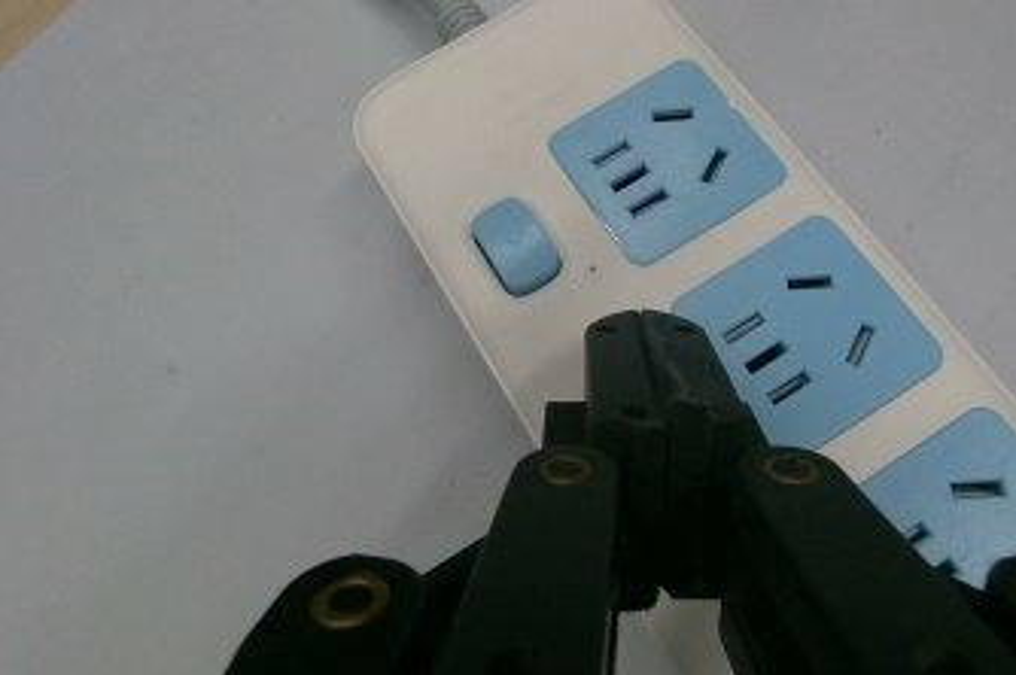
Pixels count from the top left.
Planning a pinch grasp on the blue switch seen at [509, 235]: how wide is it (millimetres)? Something like 11 millimetres.
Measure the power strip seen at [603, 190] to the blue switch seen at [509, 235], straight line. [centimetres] That's roughly 2.0 centimetres.
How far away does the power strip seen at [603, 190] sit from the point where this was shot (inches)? About 4.9 inches from the camera.
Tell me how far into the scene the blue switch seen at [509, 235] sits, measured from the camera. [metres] 0.121 metres.
